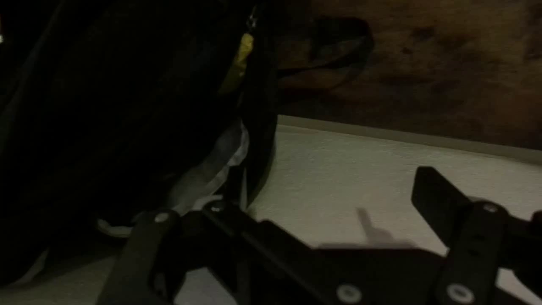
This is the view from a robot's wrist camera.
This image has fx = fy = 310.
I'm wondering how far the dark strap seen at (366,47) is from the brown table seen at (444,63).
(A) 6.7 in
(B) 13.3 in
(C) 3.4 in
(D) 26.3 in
C
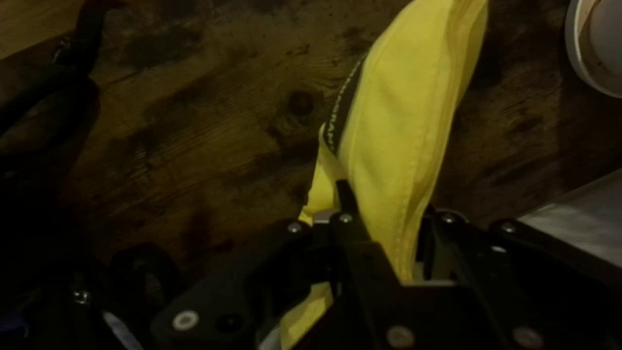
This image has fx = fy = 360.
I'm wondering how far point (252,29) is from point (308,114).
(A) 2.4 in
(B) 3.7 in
B
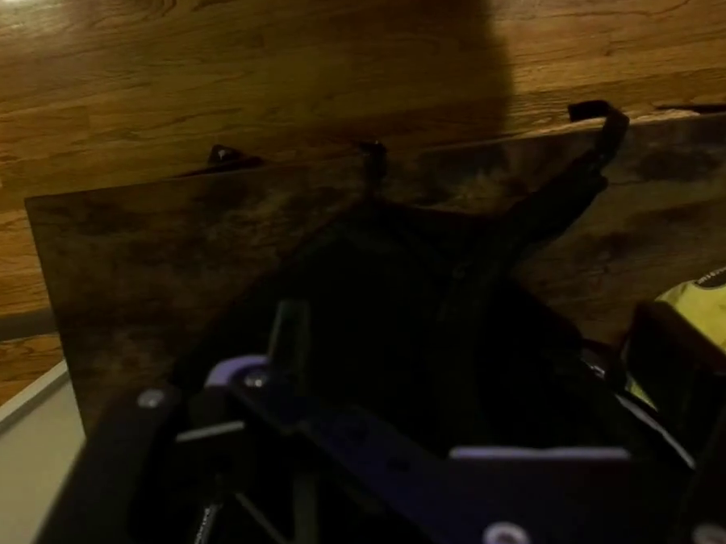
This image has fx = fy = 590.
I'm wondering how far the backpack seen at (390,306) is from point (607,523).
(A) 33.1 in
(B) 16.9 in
B
